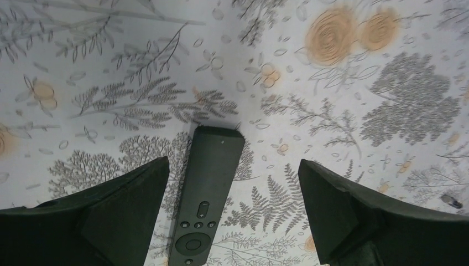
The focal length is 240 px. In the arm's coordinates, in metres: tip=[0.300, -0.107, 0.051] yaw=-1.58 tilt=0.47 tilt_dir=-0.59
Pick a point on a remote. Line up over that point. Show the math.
Remote: pixel (217, 146)
Going straight down, the gripper lands at: (221, 142)
Gap right in the image ≈ -0.003 m
Gap up in the image ≈ -0.003 m
Image right, in the arm's axes = (cos(yaw), sin(yaw)) = (cos(-1.58), sin(-1.58)) = (-0.009, -1.000)
Image up, in the arm's axes = (-sin(yaw), cos(yaw)) = (1.000, -0.009)
Move = gap right * image right + gap up * image up = -0.003 * (-0.009, -1.000) + (-0.003) * (1.000, -0.009) = (-0.003, 0.003) m
Target = tip + move = (0.300, -0.107) + (-0.003, 0.003) = (0.297, -0.104) m
Length of the move = sqrt((-0.003)^2 + 0.003^2) = 0.004 m
Lined up before the move (within 0.02 m)? 0.004 < 0.02, so yes
